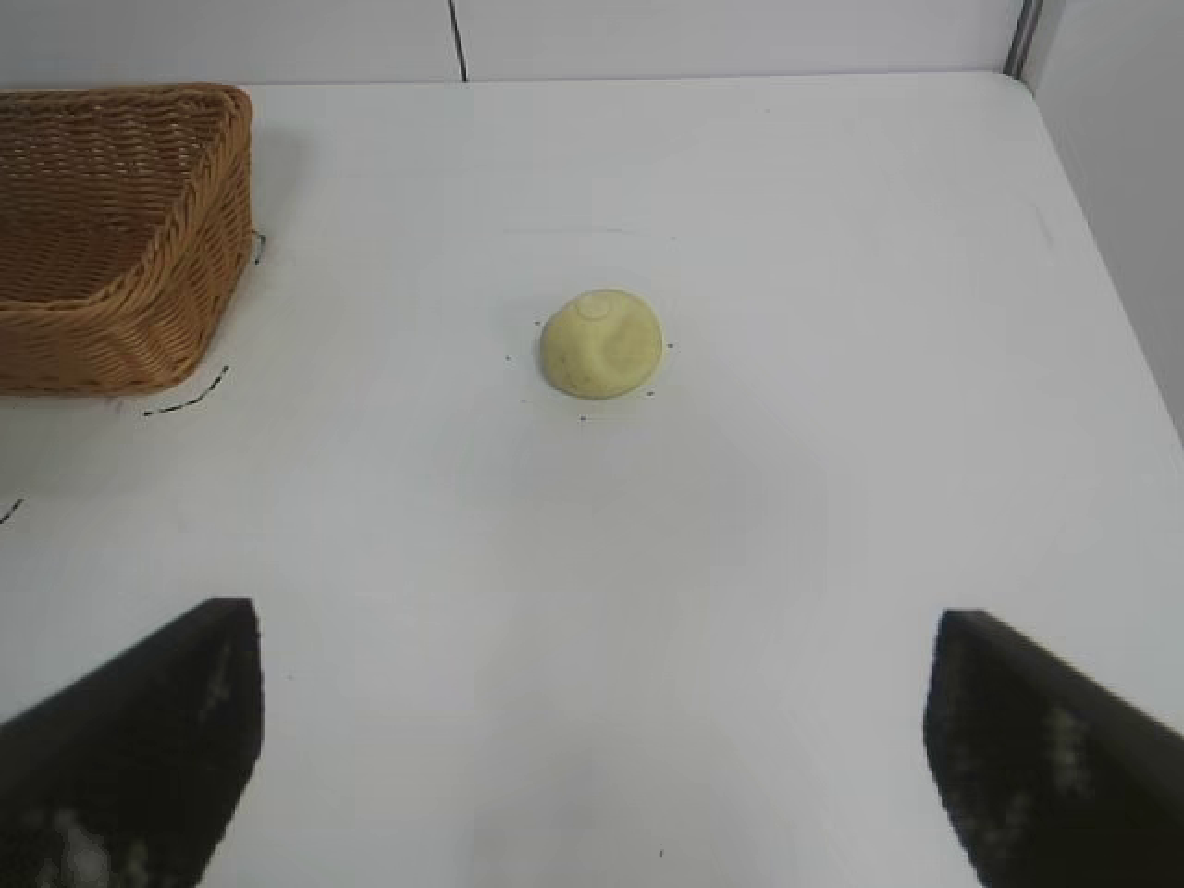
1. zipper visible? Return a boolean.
False
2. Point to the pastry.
(604, 343)
